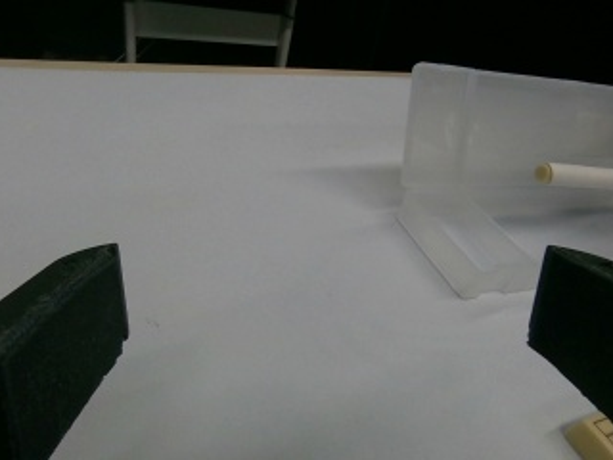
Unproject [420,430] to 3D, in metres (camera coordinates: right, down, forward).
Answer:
(0.042, 0.074, 0.155)

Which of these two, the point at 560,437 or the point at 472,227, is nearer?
the point at 560,437

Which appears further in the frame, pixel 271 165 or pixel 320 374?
pixel 271 165

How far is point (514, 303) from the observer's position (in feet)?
0.736

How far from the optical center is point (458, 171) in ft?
0.893

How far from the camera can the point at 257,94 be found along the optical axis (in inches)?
15.21

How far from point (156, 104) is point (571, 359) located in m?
0.324

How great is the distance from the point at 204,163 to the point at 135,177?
0.150ft

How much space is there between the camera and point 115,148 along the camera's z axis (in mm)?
266

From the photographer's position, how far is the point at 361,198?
10.88 inches

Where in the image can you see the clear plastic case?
[499,144]

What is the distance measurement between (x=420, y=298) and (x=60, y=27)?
5.895ft

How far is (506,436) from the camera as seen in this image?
161 millimetres

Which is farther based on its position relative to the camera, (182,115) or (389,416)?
(182,115)

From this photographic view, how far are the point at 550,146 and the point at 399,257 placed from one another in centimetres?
15.6

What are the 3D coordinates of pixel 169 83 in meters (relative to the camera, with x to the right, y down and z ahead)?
(-0.123, -0.131, 0.368)

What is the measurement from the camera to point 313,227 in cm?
24.1

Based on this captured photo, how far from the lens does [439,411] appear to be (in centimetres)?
16.3
